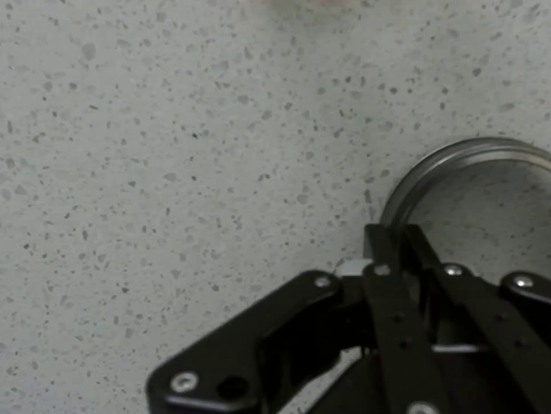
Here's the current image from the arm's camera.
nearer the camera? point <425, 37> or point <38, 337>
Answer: It's point <425, 37>.
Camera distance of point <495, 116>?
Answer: Approximately 16.4 centimetres.
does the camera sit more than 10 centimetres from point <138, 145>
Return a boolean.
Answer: true
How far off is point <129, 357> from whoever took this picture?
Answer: Looks like 19.2 centimetres.
